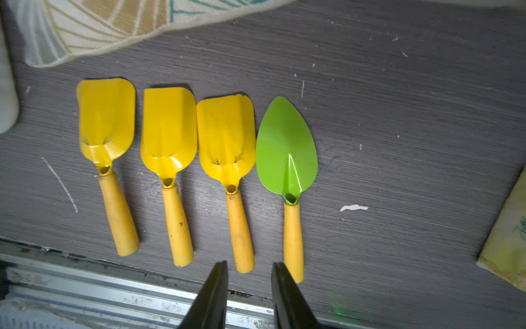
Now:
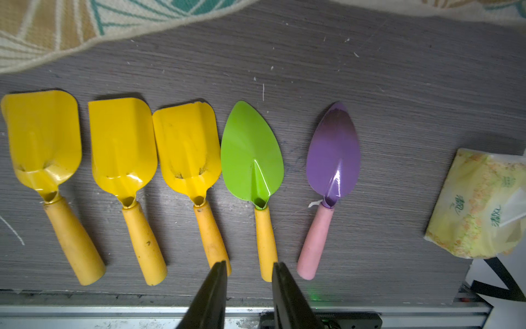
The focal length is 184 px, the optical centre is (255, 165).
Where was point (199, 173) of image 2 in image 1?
[234, 161]
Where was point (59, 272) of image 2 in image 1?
[100, 242]
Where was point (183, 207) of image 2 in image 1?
[215, 195]
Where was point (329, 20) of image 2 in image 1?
[377, 18]
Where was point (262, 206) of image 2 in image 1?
[293, 201]
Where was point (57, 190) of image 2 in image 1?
[110, 165]
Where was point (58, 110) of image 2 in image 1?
[120, 95]
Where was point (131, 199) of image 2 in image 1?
[171, 180]
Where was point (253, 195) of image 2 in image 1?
[284, 189]
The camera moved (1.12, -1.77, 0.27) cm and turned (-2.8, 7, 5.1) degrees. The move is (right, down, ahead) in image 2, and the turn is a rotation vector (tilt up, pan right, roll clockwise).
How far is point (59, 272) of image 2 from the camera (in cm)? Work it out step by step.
In image 1: (100, 242)
Lens distortion: small, but non-square pixels can throw off triangulation
Depth by eye ≈ 23.4 cm
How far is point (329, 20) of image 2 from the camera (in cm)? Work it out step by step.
In image 1: (377, 18)
Lens distortion: small, but non-square pixels can throw off triangulation
Depth by eye ≈ 19.0 cm
